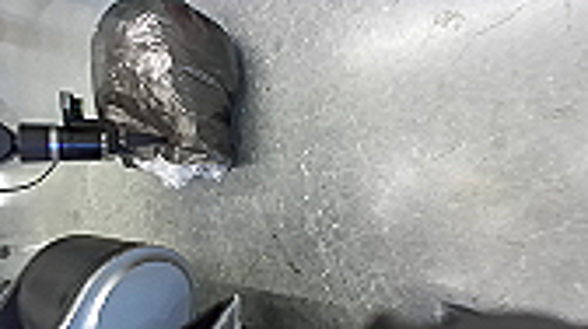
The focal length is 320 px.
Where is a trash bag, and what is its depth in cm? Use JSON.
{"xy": [166, 71], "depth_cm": 48.9}
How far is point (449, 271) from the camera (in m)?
0.40
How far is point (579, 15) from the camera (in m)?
0.33
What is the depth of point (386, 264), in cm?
44.5
